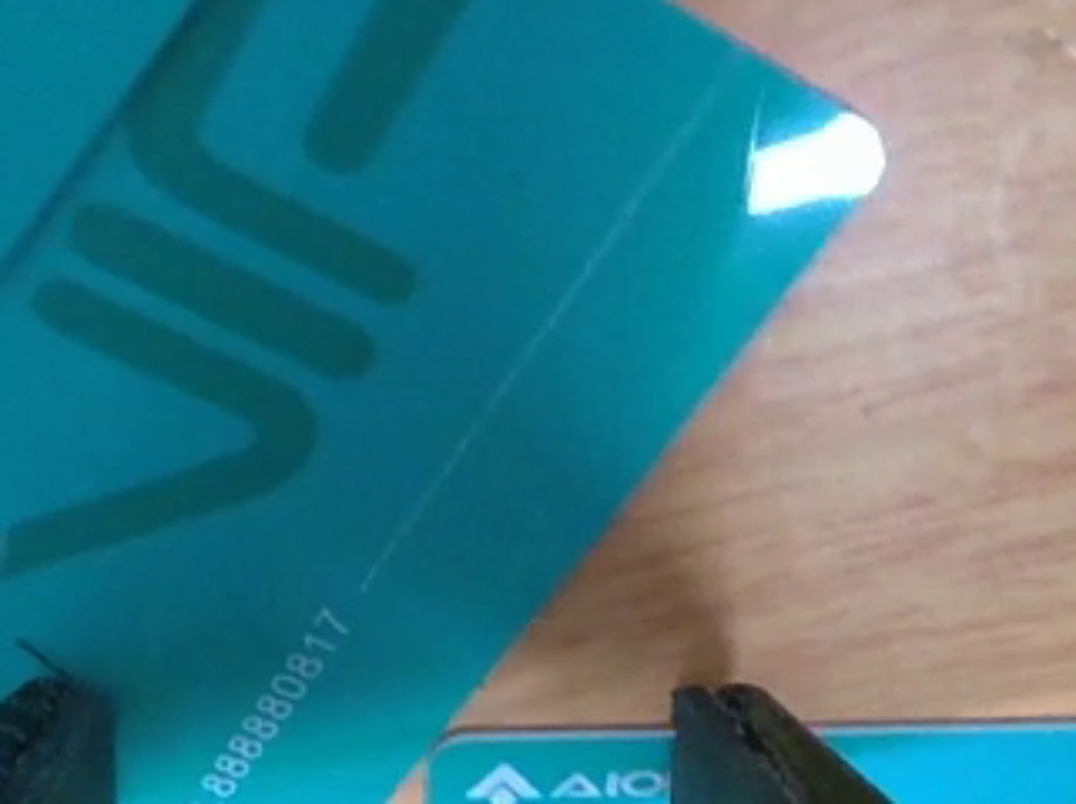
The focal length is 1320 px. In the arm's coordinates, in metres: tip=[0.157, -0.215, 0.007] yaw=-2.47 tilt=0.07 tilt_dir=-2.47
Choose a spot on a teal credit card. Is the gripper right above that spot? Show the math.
Teal credit card: at (444, 216)
Spot straight below the gripper: (393, 745)
Error right in the picture ≈ 0.003 m
Error up in the picture ≈ 0.042 m
Picture right, in the arm's axes = (cos(yaw), sin(yaw)) = (cos(-2.47), sin(-2.47)) = (-0.783, -0.622)
Picture up, in the arm's axes = (-sin(yaw), cos(yaw)) = (0.622, -0.783)
Move = error right × picture right + error up × picture up = 0.003 × (-0.783, -0.622) + 0.042 × (0.622, -0.783) = (0.024, -0.035) m
Goal = tip + move = (0.157, -0.215) + (0.024, -0.035) = (0.181, -0.250) m
Distance to move = √(0.024² + (-0.035)²) = 0.042 m
Lined up (within 0.02 m)? 0.042 ≥ 0.02, so no
